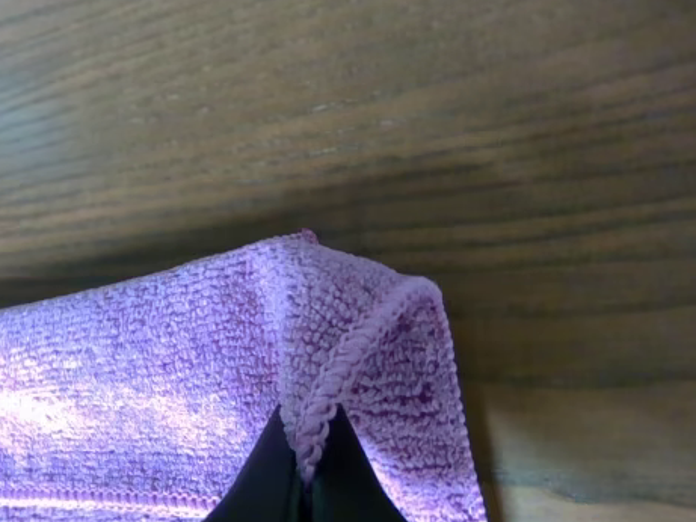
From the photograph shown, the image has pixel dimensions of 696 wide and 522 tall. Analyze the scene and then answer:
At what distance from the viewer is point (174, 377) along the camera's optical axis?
0.14 metres

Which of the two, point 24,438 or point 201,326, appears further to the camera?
point 24,438

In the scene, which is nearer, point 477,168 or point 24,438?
point 477,168

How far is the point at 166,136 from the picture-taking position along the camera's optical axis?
16.5 cm

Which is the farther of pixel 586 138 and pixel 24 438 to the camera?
pixel 24 438

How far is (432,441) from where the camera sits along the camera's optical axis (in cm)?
12.4

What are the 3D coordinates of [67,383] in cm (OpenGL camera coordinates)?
(-9.0, -4.0, -15.0)

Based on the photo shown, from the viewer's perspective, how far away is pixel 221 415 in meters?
0.14

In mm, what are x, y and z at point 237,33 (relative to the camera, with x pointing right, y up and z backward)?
(-37, 77, -161)

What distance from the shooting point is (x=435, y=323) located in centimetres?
12.6

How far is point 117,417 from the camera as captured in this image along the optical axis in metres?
0.15

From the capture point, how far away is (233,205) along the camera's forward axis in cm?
15.5

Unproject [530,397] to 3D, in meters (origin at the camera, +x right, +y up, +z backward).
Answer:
(0.045, -0.034, -0.126)

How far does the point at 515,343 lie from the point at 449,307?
18 millimetres

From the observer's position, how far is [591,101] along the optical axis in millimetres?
128

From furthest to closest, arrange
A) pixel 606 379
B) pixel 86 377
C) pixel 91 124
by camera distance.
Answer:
1. pixel 91 124
2. pixel 86 377
3. pixel 606 379

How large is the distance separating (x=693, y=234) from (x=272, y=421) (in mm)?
105

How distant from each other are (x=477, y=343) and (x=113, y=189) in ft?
0.44

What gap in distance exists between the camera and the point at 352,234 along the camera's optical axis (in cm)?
14.3

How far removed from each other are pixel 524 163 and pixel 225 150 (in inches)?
3.57

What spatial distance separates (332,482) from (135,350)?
0.10m

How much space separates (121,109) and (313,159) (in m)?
0.08

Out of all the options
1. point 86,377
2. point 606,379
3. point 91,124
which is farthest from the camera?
point 91,124
